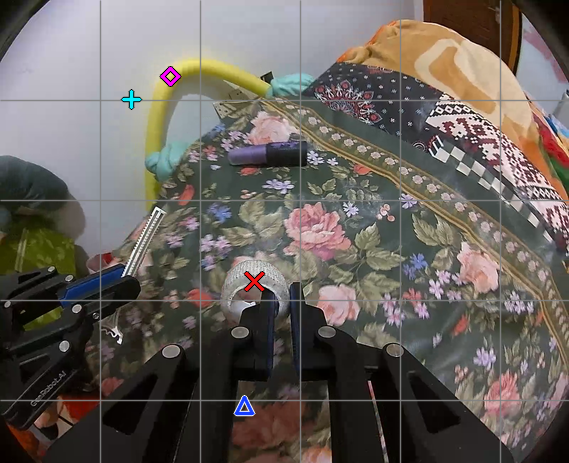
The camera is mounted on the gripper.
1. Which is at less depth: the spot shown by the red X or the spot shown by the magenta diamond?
the spot shown by the red X
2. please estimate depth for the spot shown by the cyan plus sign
~49.7 cm
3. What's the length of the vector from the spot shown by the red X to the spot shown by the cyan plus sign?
~76.9 cm
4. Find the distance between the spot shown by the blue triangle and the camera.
~11.8 cm
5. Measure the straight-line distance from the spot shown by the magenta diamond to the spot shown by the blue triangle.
~81.1 cm
